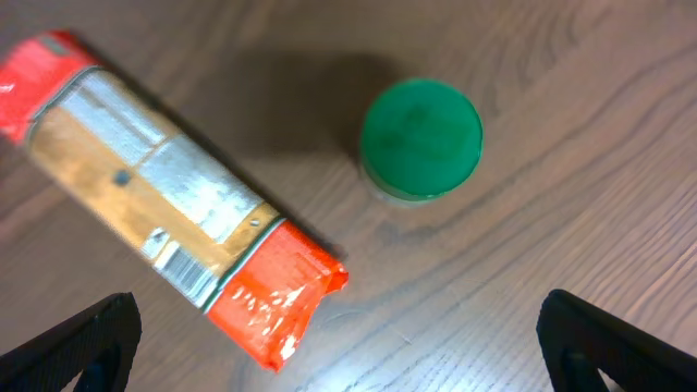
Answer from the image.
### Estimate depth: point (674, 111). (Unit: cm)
27.1 centimetres.

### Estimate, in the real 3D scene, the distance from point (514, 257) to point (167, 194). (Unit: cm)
25.4 centimetres.

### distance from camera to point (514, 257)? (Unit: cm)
26.2 centimetres.

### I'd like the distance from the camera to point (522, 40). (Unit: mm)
280 millimetres.

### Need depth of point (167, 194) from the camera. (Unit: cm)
24.2 centimetres.

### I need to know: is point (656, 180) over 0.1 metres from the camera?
Yes.

